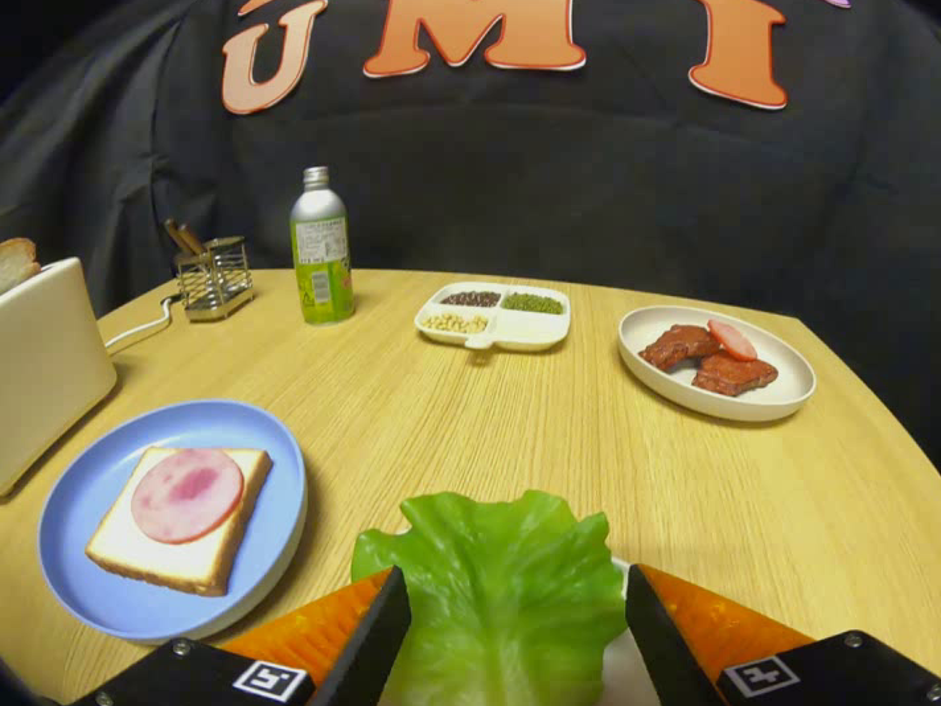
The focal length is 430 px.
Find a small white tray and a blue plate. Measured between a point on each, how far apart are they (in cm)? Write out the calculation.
Small white tray: at (516, 329), depth ~ 40.8 cm
Blue plate: at (239, 429), depth ~ 24.6 cm
Difference across the image ~ 20.9 cm
Depth difference = 40.8 - 24.6 = 16.2 cm
Distance = sqrt(difference across the image**2 + depth difference**2) = sqrt(20.9**2 + 16.2**2) = 26.4 cm
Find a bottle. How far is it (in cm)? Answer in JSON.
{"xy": [316, 214], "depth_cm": 36.1}
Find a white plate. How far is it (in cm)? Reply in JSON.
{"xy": [787, 389], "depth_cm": 34.9}
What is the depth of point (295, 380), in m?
0.343
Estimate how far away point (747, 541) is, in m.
0.208
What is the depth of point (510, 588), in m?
0.146
